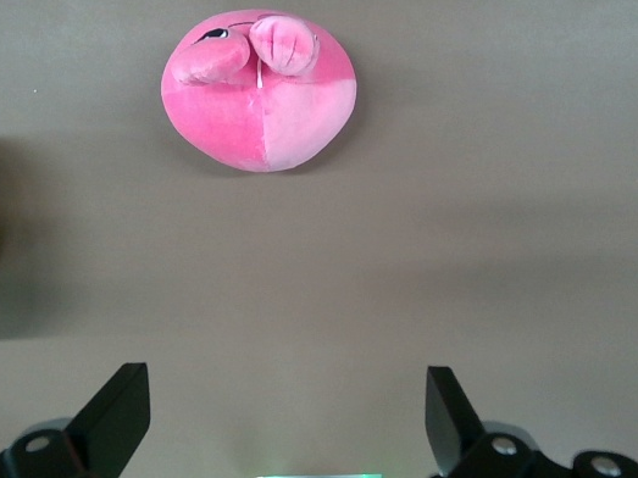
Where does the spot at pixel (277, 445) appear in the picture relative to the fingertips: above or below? below
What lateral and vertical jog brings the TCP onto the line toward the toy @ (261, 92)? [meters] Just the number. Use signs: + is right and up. [-0.039, 0.128]
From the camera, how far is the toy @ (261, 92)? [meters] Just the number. 0.394
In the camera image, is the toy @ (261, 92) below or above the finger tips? above
